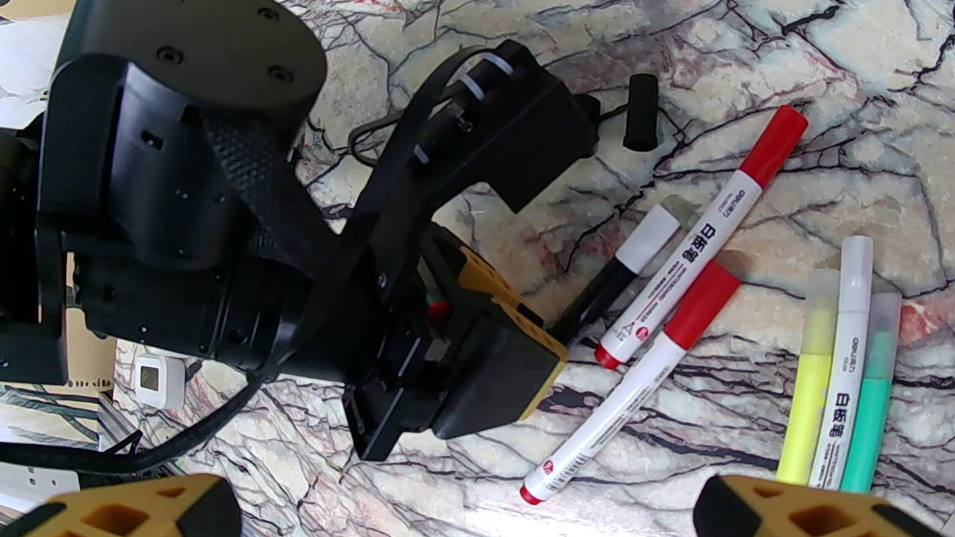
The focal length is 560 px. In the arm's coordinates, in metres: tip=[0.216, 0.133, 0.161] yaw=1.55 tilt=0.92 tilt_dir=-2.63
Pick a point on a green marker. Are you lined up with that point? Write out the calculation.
Green marker: pixel (885, 310)
Going straight down, the gripper lands at: (688, 397)
Offset right in the picture ≈ 0.092 m
Offset up in the picture ≈ 0.027 m
Picture right, in the arm's axes = (cos(yaw), sin(yaw)) = (cos(1.55), sin(1.55)) = (0.021, 1.000)
Picture up, in the arm's axes = (-sin(yaw), cos(yaw)) = (-1.000, 0.021)
Move = offset right × picture right + offset up × picture up = 0.092 × (0.021, 1.000) + 0.027 × (-1.000, 0.021) = (-0.025, 0.093) m
New position = tip + move = (0.216, 0.133) + (-0.025, 0.093) = (0.191, 0.226) m
Length of the move = √((-0.025)² + 0.093²) = 0.096 m
Lined up (within 0.02 m)? 0.096 ≥ 0.02, so no
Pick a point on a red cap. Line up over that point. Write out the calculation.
Red cap: pixel (776, 142)
Going straight down, the gripper lands at: (688, 397)
Offset right in the picture ≈ 0.053 m
Offset up in the picture ≈ 0.106 m
Picture right, in the arm's axes = (cos(yaw), sin(yaw)) = (cos(1.55), sin(1.55)) = (0.021, 1.000)
Picture up, in the arm's axes = (-sin(yaw), cos(yaw)) = (-1.000, 0.021)
Move = offset right × picture right + offset up × picture up = 0.053 × (0.021, 1.000) + 0.106 × (-1.000, 0.021) = (-0.105, 0.055) m
New position = tip + move = (0.216, 0.133) + (-0.105, 0.055) = (0.111, 0.188) m
Length of the move = √((-0.105)² + 0.055²) = 0.119 m
Lined up to begin with (within 0.02 m)? 0.119 ≥ 0.02, so no
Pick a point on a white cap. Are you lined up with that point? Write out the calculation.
White cap: pixel (856, 252)
Going straight down, the gripper lands at: (688, 397)
Offset right in the picture ≈ 0.081 m
Offset up in the picture ≈ 0.053 m
Picture right, in the arm's axes = (cos(yaw), sin(yaw)) = (cos(1.55), sin(1.55)) = (0.021, 1.000)
Picture up, in the arm's axes = (-sin(yaw), cos(yaw)) = (-1.000, 0.021)
Move = offset right × picture right + offset up × picture up = 0.081 × (0.021, 1.000) + 0.053 × (-1.000, 0.021) = (-0.051, 0.082) m
New position = tip + move = (0.216, 0.133) + (-0.051, 0.082) = (0.165, 0.215) m
Length of the move = √((-0.051)² + 0.082²) = 0.097 m
Lined up (within 0.02 m)? 0.097 ≥ 0.02, so no
